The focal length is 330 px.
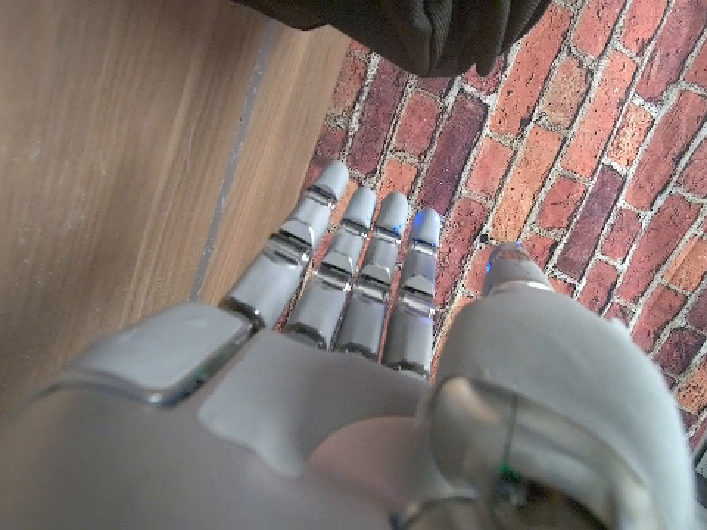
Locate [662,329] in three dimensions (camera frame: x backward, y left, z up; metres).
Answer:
(-0.566, -0.590, -0.113)

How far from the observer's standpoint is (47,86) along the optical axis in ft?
0.502

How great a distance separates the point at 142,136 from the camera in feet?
0.688

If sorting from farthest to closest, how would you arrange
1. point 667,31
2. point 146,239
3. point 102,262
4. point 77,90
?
point 667,31
point 146,239
point 102,262
point 77,90

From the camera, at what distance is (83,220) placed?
7.57 inches

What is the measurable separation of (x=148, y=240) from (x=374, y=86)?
0.431m

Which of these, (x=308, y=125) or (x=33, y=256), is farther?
(x=308, y=125)

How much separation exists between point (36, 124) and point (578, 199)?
65.1 centimetres

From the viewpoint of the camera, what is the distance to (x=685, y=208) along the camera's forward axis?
518 mm

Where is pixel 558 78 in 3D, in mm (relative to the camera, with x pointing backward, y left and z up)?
(-504, -331, 276)

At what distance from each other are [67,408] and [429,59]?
0.625 feet

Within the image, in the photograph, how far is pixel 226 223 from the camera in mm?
355

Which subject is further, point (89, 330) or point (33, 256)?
point (89, 330)

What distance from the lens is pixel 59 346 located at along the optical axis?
20.7 centimetres

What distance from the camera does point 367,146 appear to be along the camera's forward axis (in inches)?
22.23

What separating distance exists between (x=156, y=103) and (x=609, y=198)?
0.647m

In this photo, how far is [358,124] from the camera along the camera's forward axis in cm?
55.9

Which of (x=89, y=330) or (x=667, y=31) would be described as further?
(x=667, y=31)

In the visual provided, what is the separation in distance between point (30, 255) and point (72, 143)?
5.3 cm

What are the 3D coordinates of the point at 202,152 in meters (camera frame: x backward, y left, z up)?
(-0.273, 0.116, 0.081)

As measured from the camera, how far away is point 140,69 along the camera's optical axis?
19.3 cm

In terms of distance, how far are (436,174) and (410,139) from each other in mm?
71

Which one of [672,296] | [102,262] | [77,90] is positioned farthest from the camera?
[672,296]
